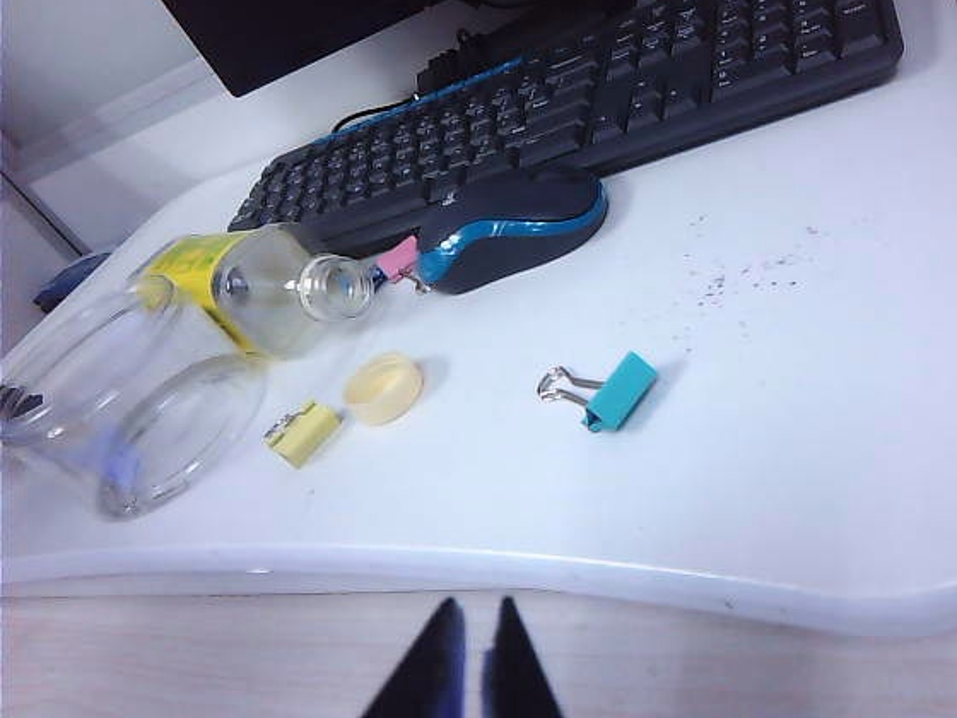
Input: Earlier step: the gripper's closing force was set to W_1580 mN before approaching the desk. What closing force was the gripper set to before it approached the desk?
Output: The closing force was set to W_1580 mN.
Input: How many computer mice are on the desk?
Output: There is one computer mouse on the desk.
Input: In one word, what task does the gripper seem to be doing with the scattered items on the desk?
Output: Tidying
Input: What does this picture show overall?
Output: A gripper points toward a white desk holding a black keyboard, a mouse, clear containers, a pale yellow cap and some colourful binder clips.
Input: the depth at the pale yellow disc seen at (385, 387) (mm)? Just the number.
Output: 318
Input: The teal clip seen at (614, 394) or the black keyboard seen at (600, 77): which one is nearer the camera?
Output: teal clip
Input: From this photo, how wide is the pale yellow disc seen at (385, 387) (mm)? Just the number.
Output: 34
